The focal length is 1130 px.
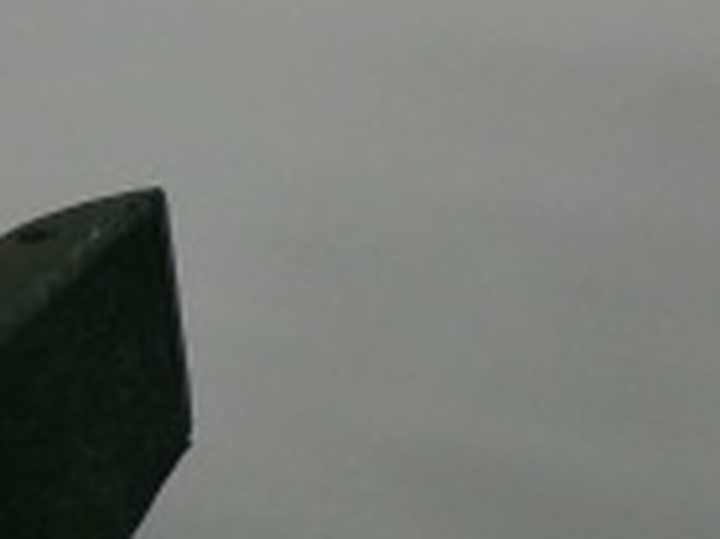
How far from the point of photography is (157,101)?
6.52 inches

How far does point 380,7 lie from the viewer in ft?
0.555

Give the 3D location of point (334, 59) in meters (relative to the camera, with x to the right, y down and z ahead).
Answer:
(-0.003, -0.030, 0.164)

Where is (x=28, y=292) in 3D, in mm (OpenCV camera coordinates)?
(-18, 1, 70)

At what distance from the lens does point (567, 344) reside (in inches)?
5.12

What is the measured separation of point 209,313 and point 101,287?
0.068 meters

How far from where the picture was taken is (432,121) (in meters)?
0.154

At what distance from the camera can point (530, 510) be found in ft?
0.392

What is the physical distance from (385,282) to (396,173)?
0.057 feet

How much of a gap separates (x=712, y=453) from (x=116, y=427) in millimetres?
67

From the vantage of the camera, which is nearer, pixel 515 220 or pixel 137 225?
pixel 137 225

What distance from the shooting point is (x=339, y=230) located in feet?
0.478

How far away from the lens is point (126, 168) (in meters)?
0.159

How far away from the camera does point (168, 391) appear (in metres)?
0.084

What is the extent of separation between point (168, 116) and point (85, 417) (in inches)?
3.72

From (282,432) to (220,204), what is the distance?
0.035m

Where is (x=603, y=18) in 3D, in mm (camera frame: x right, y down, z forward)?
(35, -37, 159)

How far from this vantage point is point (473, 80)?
0.157 m
